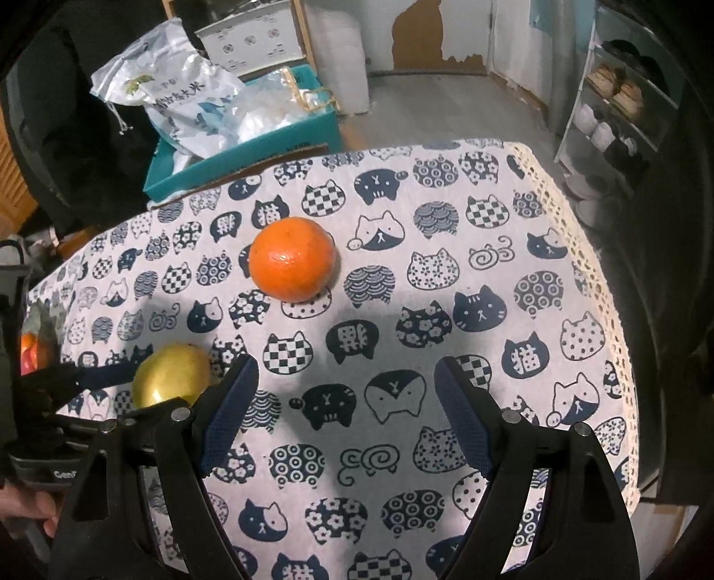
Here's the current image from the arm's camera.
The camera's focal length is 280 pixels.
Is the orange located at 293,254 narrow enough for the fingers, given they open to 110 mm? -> yes
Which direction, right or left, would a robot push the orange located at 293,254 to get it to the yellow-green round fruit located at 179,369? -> left
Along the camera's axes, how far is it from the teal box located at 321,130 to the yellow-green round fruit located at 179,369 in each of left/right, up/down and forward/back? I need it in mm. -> left by 75 mm; down by 300 mm; back by 217 mm
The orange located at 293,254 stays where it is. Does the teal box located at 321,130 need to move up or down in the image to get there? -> down
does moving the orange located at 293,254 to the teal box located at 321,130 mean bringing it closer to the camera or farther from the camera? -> farther
